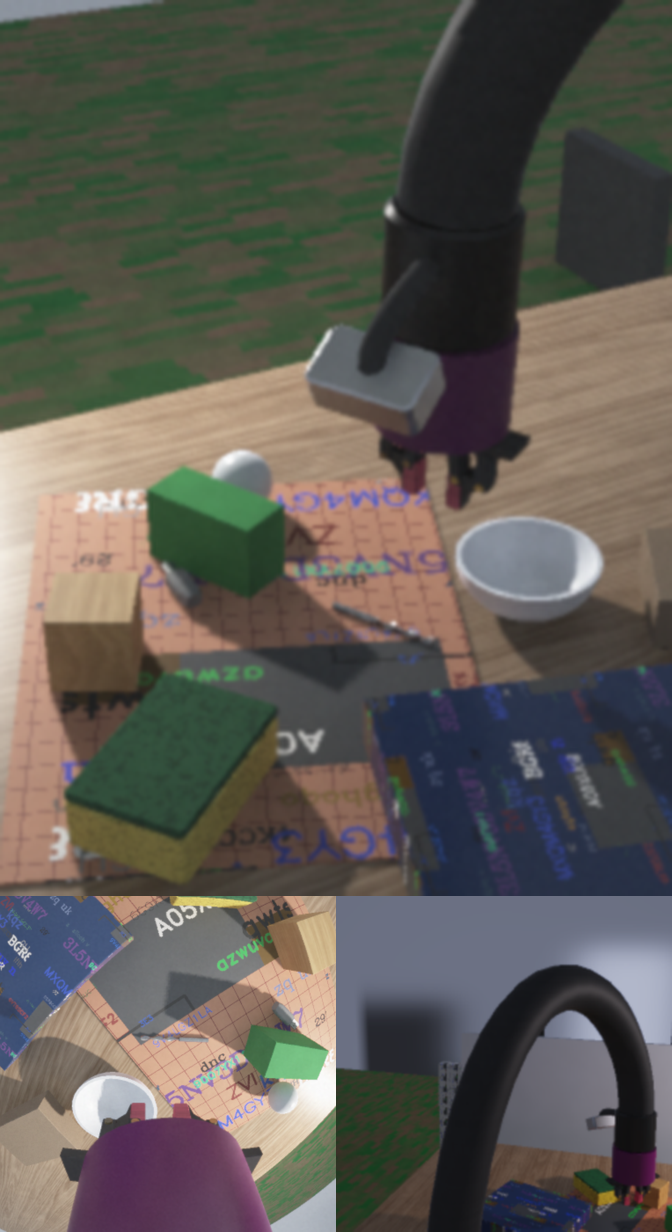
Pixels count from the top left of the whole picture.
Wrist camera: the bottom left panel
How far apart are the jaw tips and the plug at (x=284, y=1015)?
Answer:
16.5 centimetres
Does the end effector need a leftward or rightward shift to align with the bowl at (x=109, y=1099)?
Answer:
Left
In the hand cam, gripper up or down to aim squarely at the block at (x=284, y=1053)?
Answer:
Up
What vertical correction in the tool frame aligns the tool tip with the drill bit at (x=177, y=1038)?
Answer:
Up 1.9 centimetres
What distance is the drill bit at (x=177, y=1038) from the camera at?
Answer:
20.6 centimetres
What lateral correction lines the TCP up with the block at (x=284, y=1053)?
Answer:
Right 11.5 centimetres
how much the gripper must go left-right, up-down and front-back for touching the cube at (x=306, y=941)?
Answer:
Right 12.2 centimetres, up 12.3 centimetres and forward 4.4 centimetres
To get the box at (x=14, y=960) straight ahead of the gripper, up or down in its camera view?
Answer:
Up
